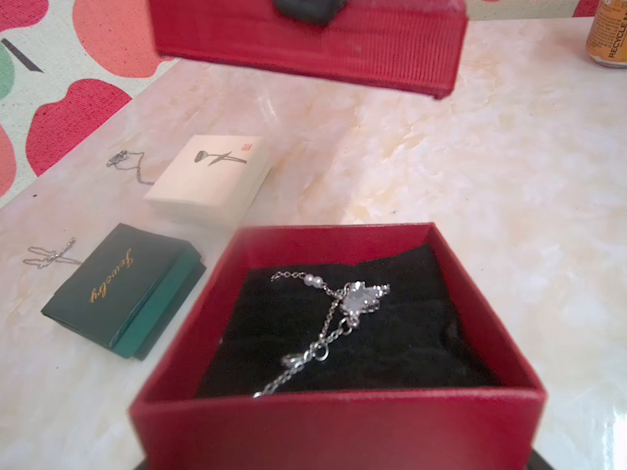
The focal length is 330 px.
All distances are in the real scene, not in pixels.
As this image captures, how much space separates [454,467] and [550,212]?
0.773 ft

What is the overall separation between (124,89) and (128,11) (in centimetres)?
11.5

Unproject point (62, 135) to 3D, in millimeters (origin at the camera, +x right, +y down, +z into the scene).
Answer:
(-366, -136, 522)

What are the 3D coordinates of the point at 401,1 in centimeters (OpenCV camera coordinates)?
(2.2, -5.4, 8.0)

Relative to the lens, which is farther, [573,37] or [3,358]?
[573,37]

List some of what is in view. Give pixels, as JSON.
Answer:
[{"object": "necklace", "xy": [338, 309]}, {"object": "open red box", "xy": [338, 439]}]

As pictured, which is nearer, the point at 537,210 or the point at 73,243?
the point at 537,210

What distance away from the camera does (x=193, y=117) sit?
470 mm

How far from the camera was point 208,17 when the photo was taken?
91mm

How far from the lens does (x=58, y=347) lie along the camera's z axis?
28.6 cm

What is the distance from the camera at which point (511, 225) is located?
0.233 meters

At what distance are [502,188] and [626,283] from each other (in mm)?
102

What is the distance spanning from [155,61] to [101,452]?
0.590m

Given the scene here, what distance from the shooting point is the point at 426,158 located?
0.299m

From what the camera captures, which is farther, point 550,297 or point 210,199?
point 210,199

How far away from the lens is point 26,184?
19.61 inches

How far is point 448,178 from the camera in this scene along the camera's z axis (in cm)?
27.8

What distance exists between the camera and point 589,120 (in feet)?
0.894
